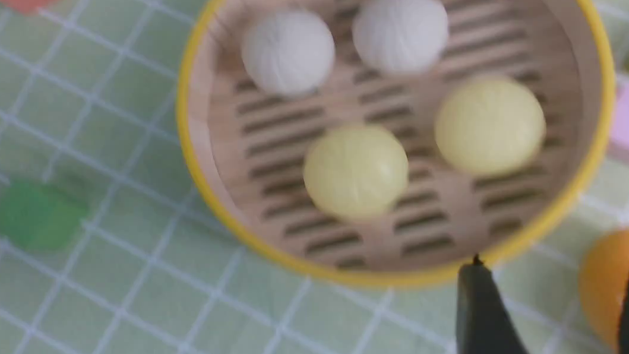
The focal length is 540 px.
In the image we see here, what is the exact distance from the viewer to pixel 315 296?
0.332 metres

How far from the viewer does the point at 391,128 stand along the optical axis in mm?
305

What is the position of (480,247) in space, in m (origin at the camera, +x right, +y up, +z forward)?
(0.089, -0.038, 0.285)

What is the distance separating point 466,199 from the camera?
29.1 cm

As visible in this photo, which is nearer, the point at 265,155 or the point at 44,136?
the point at 265,155

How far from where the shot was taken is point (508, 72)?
29.1cm

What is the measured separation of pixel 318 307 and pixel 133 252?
133mm

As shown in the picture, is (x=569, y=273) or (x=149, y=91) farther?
(x=149, y=91)

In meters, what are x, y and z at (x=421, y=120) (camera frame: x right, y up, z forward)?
(0.060, 0.032, 0.301)

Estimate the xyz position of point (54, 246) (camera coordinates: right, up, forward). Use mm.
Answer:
(-176, -47, 379)

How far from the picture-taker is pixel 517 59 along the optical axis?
290 millimetres

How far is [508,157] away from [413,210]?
0.059m

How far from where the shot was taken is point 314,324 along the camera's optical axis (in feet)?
1.088

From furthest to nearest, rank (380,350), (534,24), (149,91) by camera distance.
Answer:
(149,91) > (380,350) > (534,24)

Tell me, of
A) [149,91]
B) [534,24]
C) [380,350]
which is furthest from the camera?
[149,91]

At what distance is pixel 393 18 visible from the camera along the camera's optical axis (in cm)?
29.7

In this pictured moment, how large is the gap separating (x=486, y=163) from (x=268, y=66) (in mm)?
128

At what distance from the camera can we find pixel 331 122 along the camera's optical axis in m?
0.311

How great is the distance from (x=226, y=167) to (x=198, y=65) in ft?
0.200

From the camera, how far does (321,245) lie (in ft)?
1.011

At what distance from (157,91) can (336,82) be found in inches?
5.39

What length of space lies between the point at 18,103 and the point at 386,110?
27.8 centimetres
